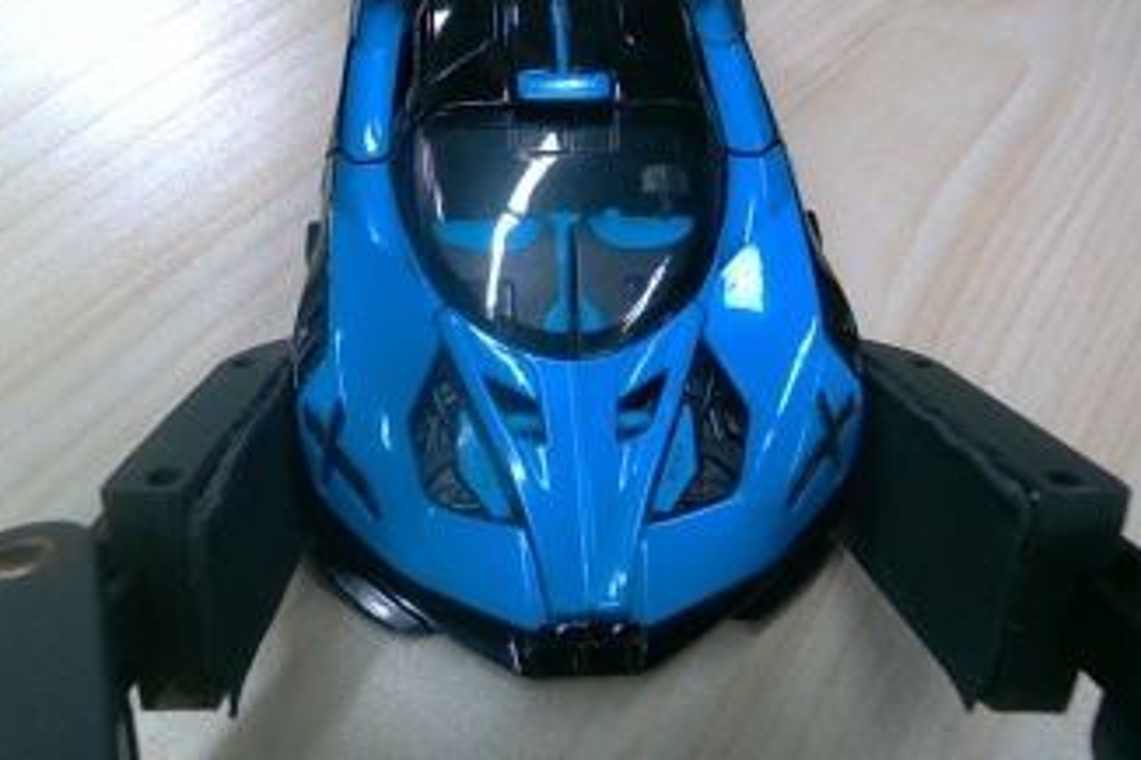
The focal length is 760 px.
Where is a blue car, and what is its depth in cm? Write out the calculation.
Location: (579, 341)
Edge pixels: (306, 297), (841, 297)
Size in the image = 841 − 306 = 535 px
Actual size ≈ 5.9 cm
Distance = focal length × actual size ÷ size in the image = 760 × 5.9 ÷ 535 = 8.4 cm
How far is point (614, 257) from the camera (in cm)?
8.2
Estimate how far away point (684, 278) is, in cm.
8.2
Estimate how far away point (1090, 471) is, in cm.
6.1
